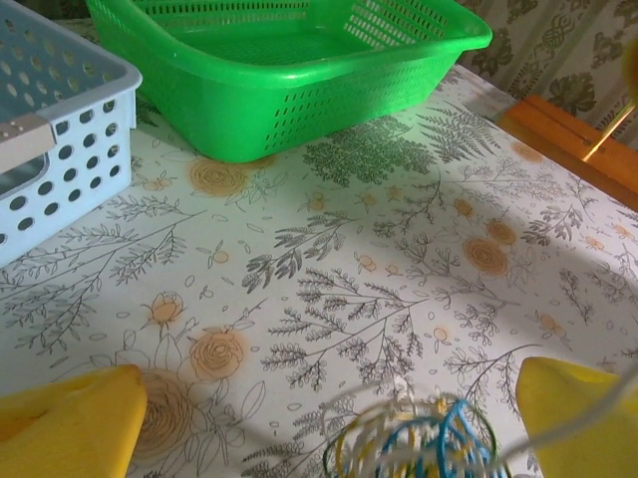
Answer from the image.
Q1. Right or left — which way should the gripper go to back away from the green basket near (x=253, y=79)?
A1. Right

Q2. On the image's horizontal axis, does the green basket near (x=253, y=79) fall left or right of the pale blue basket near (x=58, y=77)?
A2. Right

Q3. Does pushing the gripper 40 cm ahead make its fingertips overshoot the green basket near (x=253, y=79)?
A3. Yes

